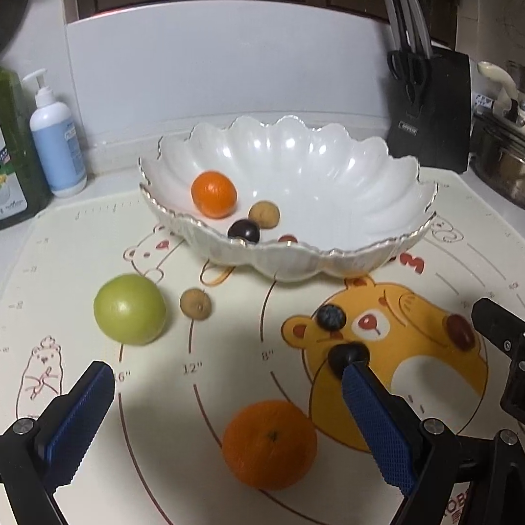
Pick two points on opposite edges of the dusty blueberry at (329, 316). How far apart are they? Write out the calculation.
Physical size ≈ 2.2 cm
Opposite edges: (319, 306), (341, 328)
Apparent size = √((341 − 319)² + (328 − 306)²) = 31 px
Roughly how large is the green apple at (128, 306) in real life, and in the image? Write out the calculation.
Physical size ≈ 4.8 cm
Opposite edges: (113, 278), (148, 343)
Apparent size = √((148 − 113)² + (343 − 278)²) = 74 px
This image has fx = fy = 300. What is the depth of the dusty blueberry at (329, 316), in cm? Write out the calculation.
Depth = focal length × physical size / apparent size = 300 × 2.2 / 31 = 21.3 cm
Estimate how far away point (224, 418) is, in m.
0.164
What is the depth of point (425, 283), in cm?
23.4
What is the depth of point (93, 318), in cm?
22.0
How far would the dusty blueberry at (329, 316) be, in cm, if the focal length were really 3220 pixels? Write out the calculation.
Depth = focal length × physical size / apparent size = 3220 × 2.2 / 31 = 228.5 cm
